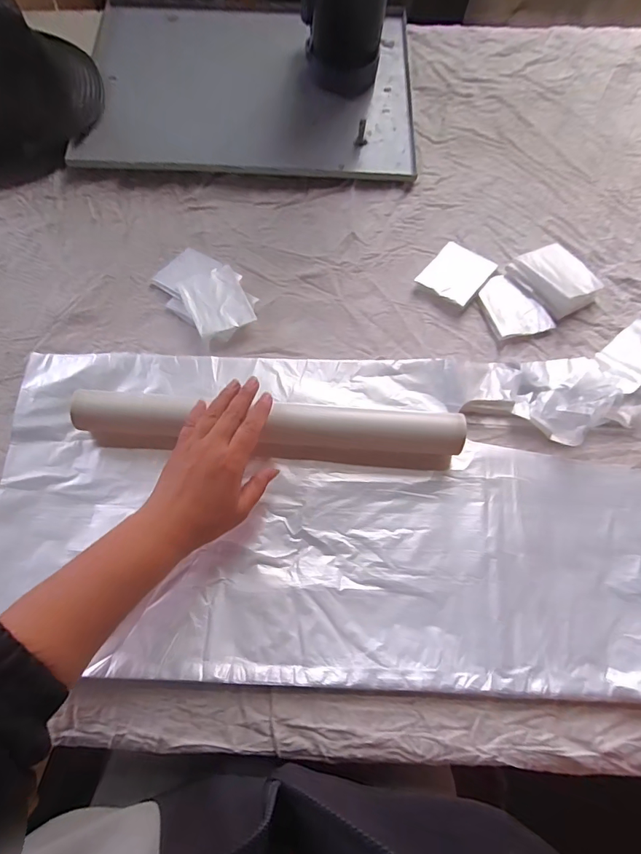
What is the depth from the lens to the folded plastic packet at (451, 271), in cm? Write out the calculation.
Edges: (473, 252), (436, 296)
Actual size parallel to the image plane ≈ 6.6 cm
Apparent size = √((473 - 436)² + (296 - 252)²) = 57 px
Focal length ≈ 440 px
Distance from the camera = focal length · actual size / apparent size = 440 · 6.6 / 57 = 50.9 cm
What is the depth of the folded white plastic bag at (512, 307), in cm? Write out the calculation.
Edges: (492, 276), (537, 335)
Actual size parallel to the image plane ≈ 8.2 cm
Apparent size = √((537 - 492)² + (335 - 276)²) = 74 px
Distance from the camera = focal length · actual size / apparent size = 440 · 8.2 / 74 = 48.8 cm
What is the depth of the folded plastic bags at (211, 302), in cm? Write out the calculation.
Edges: (170, 261), (243, 328)
Actual size parallel to the image plane ≈ 11.1 cm
Apparent size = √((243 - 170)² + (328 - 261)²) = 99 px
Distance from the camera = focal length · actual size / apparent size = 440 · 11.1 / 99 = 49.3 cm
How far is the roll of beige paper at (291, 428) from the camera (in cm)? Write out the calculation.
Edges: (69, 416), (465, 440)
Actual size parallel to the image plane ≈ 37.1 cm
Apparent size = √((465 - 69)² + (440 - 416)²) = 397 px
Distance from the camera = focal length · actual size / apparent size = 440 · 37.1 / 397 = 41.1 cm
